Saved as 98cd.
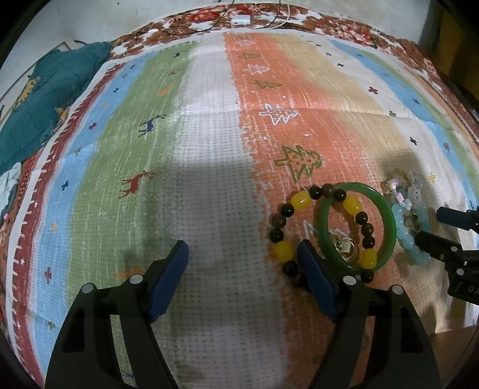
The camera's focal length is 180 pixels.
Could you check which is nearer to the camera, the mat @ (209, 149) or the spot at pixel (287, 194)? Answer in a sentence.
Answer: The spot at pixel (287, 194) is closer to the camera.
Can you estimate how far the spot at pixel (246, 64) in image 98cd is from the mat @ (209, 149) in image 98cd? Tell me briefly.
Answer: ~204 mm
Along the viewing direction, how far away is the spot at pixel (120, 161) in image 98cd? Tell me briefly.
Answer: 157 mm.
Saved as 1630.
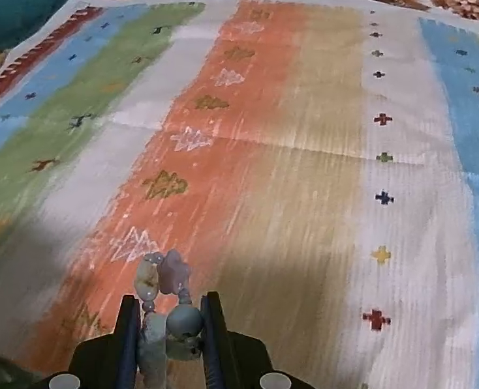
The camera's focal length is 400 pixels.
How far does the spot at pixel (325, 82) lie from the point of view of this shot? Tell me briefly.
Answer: 470 mm from the camera.
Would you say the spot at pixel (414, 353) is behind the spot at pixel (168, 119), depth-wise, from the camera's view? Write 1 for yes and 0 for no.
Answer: 0
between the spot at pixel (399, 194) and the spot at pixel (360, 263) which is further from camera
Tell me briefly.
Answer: Probably the spot at pixel (399, 194).
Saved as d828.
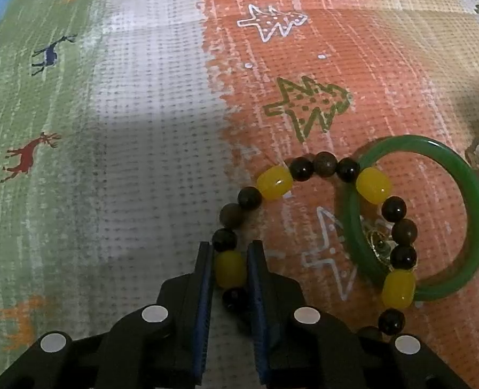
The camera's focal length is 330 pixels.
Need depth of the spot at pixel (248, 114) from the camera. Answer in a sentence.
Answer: The camera is 148 mm from the spot at pixel (248, 114).
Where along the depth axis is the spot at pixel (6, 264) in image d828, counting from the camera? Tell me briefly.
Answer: Approximately 119 mm.
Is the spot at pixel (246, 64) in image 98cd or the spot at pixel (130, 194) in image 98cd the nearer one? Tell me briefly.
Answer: Looks like the spot at pixel (130, 194) in image 98cd.
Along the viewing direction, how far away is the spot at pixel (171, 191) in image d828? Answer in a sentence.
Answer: The spot at pixel (171, 191) in image d828 sits about 133 mm away.
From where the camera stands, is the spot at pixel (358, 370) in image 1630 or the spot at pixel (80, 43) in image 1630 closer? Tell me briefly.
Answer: The spot at pixel (358, 370) in image 1630.
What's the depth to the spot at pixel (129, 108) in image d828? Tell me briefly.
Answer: Close to 151 mm.
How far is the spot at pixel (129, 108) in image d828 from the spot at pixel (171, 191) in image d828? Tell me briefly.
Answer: ~52 mm
